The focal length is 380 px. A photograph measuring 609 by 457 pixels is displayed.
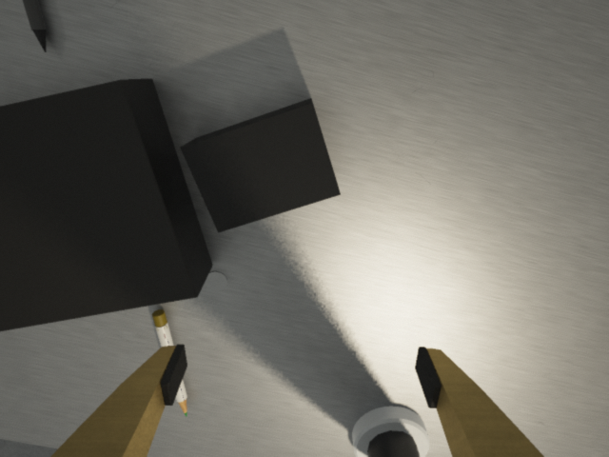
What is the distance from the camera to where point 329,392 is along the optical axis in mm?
447

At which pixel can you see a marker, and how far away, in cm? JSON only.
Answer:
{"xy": [167, 340], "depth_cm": 40.6}

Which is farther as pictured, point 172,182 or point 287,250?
point 287,250

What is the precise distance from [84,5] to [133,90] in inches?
3.52

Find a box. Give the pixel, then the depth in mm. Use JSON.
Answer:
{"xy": [263, 166], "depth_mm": 299}

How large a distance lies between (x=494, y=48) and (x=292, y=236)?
23.3 centimetres

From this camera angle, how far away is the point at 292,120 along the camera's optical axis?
28.6 centimetres

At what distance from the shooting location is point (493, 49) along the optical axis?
0.310 metres

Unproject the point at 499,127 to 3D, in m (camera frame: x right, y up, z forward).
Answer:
(0.169, 0.088, 0.333)

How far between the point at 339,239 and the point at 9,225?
0.275 meters

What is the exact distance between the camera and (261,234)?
372mm

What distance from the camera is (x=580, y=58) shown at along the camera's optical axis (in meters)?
0.313

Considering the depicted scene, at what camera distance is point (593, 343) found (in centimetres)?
41.9

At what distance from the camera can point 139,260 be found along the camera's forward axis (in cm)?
31.4

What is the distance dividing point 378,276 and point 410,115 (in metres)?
0.158

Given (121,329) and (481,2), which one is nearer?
(481,2)

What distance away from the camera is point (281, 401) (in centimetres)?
45.2

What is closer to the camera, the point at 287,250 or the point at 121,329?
the point at 287,250

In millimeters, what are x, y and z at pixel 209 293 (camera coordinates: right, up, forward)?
(-98, -67, 397)
